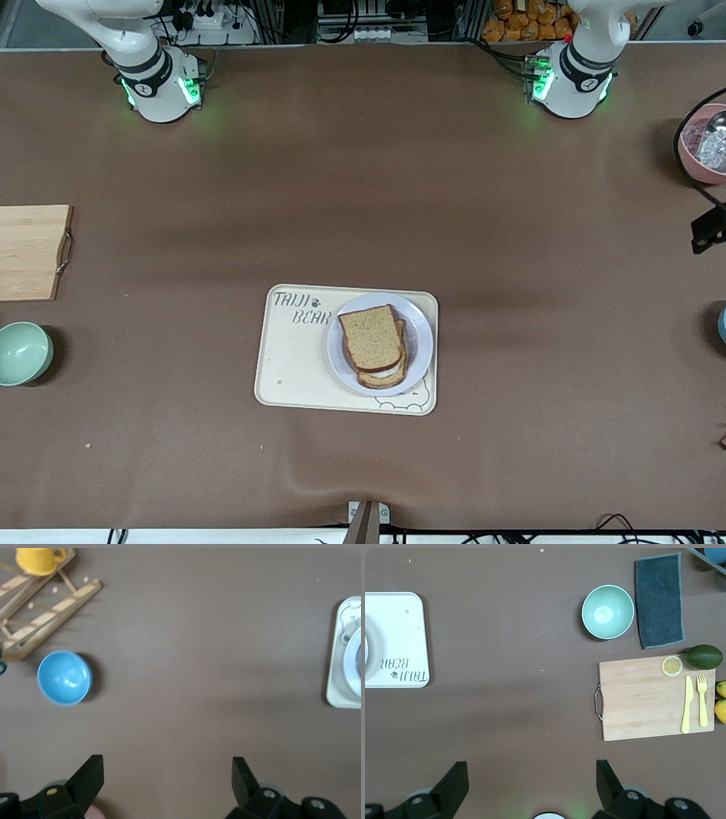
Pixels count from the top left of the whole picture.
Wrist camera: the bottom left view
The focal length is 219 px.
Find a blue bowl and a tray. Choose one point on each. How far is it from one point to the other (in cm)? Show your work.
Blue bowl: pixel (64, 677), depth ≈ 57.1 cm
Tray: pixel (340, 660), depth ≈ 53.8 cm
Offset across the image ≈ 70.2 cm
Depth offset = 57.1 - 53.8 = 3.3 cm
Distance = √(offset across the image² + depth offset²) = √(70.2² + 3.3²) = 70.3 cm
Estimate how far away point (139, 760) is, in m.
0.609
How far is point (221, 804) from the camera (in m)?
0.612
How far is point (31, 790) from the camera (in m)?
0.642
